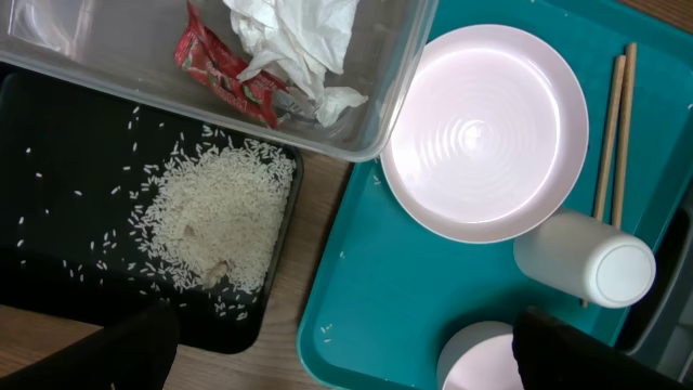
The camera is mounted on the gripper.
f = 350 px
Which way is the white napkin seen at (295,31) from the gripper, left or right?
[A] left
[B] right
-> A
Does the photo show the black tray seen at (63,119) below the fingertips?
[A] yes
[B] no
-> B
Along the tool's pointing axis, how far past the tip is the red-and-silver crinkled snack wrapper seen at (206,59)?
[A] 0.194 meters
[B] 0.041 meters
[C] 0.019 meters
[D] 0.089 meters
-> A
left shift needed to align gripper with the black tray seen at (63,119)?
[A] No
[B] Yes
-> B
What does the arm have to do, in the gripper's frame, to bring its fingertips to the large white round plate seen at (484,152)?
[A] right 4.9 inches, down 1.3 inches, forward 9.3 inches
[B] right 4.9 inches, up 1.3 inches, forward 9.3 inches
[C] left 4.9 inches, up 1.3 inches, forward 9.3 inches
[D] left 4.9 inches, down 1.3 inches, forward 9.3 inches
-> A
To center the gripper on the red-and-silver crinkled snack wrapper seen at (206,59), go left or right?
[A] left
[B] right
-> A
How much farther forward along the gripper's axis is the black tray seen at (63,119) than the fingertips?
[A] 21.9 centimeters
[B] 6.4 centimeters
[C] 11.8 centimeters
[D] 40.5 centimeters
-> A
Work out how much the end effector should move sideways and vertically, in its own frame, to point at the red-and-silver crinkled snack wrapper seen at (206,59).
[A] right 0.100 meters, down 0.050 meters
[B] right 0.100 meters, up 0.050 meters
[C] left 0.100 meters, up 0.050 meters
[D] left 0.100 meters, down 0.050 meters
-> C
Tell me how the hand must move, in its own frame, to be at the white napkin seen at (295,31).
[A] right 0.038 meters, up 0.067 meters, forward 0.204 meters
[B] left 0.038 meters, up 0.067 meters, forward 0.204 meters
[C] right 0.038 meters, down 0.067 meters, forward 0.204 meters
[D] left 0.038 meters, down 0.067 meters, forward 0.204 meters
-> B
